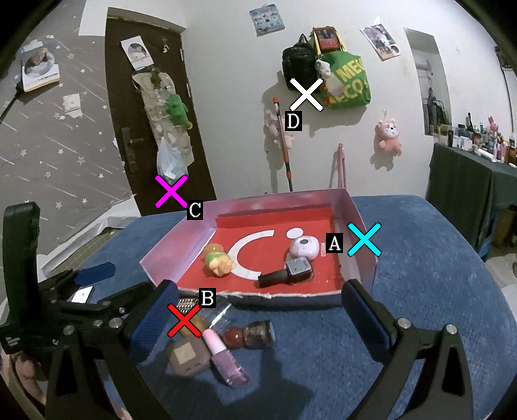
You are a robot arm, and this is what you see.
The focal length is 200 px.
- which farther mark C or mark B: mark C
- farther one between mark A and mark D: mark D
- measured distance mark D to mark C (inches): 44
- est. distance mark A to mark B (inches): 10
